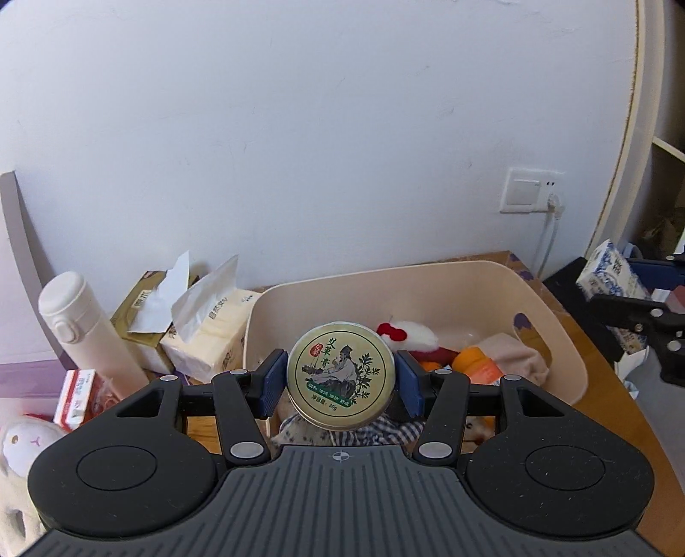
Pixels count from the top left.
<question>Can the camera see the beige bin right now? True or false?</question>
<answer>True.</answer>
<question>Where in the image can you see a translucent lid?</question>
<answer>No translucent lid in this image.</answer>
